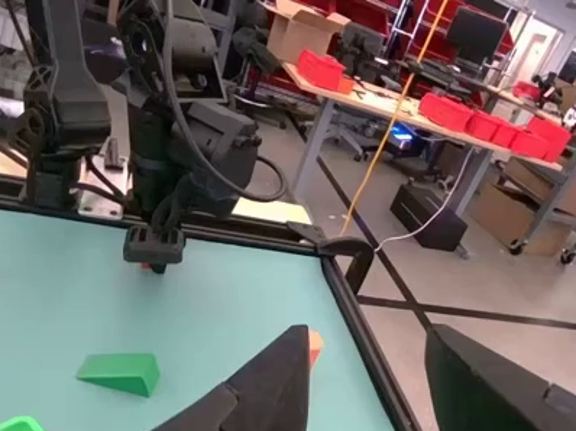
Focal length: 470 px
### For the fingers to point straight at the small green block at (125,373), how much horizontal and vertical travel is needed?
0.175 m to the left / 0.167 m down

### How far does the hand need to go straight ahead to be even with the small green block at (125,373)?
0.233 m

